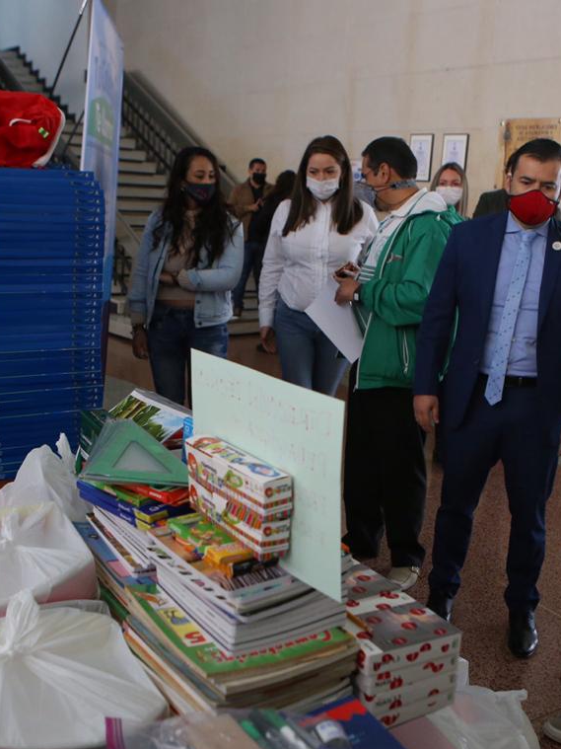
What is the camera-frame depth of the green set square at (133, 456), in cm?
125.9
